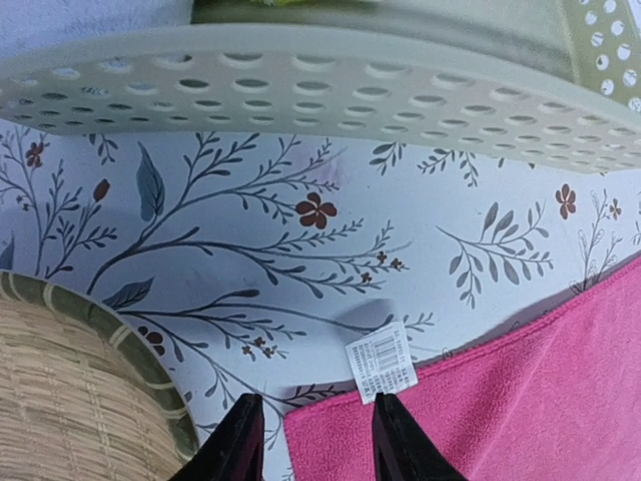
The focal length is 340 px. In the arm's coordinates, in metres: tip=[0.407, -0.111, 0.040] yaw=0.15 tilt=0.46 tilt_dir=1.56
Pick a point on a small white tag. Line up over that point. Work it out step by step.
Small white tag: pixel (379, 358)
Spot straight below the gripper: (311, 363)
Offset right in the picture ≈ 0.028 m
Offset up in the picture ≈ 0.001 m
Picture right, in the arm's axes = (cos(yaw), sin(yaw)) = (cos(0.15), sin(0.15)) = (0.989, 0.149)
Picture up, in the arm's axes = (-sin(yaw), cos(yaw)) = (-0.149, 0.989)
Move = offset right × picture right + offset up × picture up = 0.028 × (0.989, 0.149) + 0.001 × (-0.149, 0.989) = (0.028, 0.005) m
New position = tip + move = (0.407, -0.111) + (0.028, 0.005) = (0.435, -0.106) m
Distance to move = √(0.028² + 0.005²) = 0.028 m
Already lined up (within 0.02 m)? 0.028 ≥ 0.02, so no
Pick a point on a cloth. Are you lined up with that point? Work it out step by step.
Cloth: pixel (85, 24)
Spot straight below the gripper: (311, 363)
Offset right in the picture ≈ -0.067 m
Offset up in the picture ≈ 0.111 m
Picture right, in the arm's axes = (cos(yaw), sin(yaw)) = (cos(0.15), sin(0.15)) = (0.989, 0.149)
Picture up, in the arm's axes = (-sin(yaw), cos(yaw)) = (-0.149, 0.989)
Move = offset right × picture right + offset up × picture up = -0.067 × (0.989, 0.149) + 0.111 × (-0.149, 0.989) = (-0.083, 0.100) m
New position = tip + move = (0.407, -0.111) + (-0.083, 0.100) = (0.324, -0.011) m
Distance to move = √((-0.083)² + 0.100²) = 0.130 m
Lined up (within 0.02 m)? 0.130 ≥ 0.02, so no
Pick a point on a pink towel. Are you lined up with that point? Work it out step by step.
Pink towel: pixel (539, 403)
Spot straight below the gripper: (311, 363)
Offset right in the picture ≈ 0.122 m
Offset up in the picture ≈ -0.039 m
Picture right, in the arm's axes = (cos(yaw), sin(yaw)) = (cos(0.15), sin(0.15)) = (0.989, 0.149)
Picture up, in the arm's axes = (-sin(yaw), cos(yaw)) = (-0.149, 0.989)
Move = offset right × picture right + offset up × picture up = 0.122 × (0.989, 0.149) + (-0.039) × (-0.149, 0.989) = (0.126, -0.020) m
New position = tip + move = (0.407, -0.111) + (0.126, -0.020) = (0.533, -0.131) m
Distance to move = √(0.126² + (-0.020)²) = 0.128 m
Lined up (within 0.02 m)? 0.128 ≥ 0.02, so no
